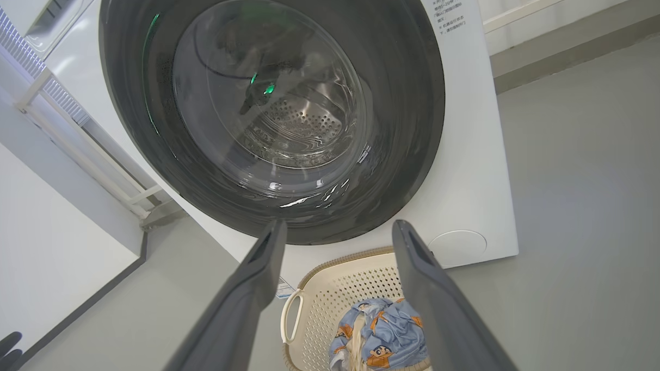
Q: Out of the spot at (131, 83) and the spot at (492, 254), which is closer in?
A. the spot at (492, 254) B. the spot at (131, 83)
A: B. the spot at (131, 83)
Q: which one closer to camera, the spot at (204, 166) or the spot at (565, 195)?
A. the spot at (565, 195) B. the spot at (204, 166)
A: B. the spot at (204, 166)
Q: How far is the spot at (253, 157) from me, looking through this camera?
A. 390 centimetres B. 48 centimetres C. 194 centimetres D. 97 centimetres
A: B. 48 centimetres
